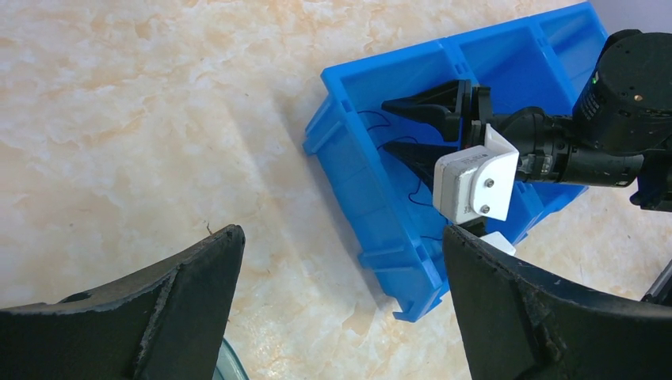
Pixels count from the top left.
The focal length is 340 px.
distance from fingertips to the blue bin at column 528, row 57? (Unit: cm) Roughly is fine. Just the number. -> 41
